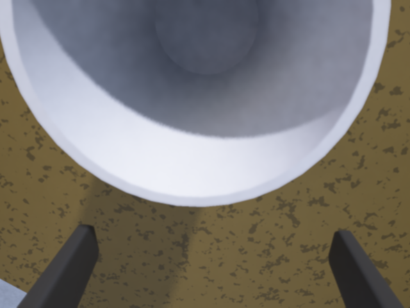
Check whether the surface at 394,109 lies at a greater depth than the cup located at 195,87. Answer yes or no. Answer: Yes.
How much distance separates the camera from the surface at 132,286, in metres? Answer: 0.222 metres.
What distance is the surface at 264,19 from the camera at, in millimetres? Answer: 124 millimetres.
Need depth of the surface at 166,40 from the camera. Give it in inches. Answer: 5.5 inches.
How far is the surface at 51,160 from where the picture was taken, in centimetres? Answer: 17.6 centimetres.
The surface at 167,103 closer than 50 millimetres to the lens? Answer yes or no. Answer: No.
